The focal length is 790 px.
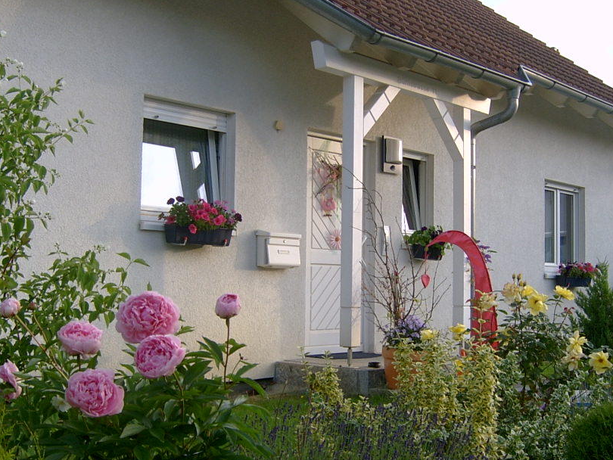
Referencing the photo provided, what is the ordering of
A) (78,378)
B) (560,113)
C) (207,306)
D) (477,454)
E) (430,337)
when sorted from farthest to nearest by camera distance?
(560,113), (207,306), (430,337), (477,454), (78,378)

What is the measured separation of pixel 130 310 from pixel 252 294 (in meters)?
4.96

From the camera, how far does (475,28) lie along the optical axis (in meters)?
10.9

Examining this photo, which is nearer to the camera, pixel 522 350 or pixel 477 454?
pixel 477 454

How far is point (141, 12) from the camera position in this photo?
21.7 ft

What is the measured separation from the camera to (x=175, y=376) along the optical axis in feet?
7.56

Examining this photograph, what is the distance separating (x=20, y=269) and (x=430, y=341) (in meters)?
3.09

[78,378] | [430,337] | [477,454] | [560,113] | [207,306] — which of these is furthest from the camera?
[560,113]

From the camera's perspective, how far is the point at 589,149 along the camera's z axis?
40.9 ft

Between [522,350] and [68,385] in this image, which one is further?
[522,350]

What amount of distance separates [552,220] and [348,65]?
20.1ft

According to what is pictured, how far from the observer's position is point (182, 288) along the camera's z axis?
6.68m

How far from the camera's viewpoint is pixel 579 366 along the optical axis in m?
5.18

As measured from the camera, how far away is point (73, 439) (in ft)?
7.60

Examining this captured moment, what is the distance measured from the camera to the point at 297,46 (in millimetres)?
7790

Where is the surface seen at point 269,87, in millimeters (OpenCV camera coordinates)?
(-355, -1351, 7530)

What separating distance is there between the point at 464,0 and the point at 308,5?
7.39 metres

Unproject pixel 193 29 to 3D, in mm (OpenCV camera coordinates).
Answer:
(-993, -1756, 6971)

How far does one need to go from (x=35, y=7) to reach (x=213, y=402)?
4.47 m

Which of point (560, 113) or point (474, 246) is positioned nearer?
point (474, 246)

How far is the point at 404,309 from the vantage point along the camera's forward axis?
8045 mm

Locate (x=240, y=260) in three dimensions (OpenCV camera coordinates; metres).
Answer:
(-0.60, 0.28, 7.15)

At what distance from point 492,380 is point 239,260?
11.5 feet
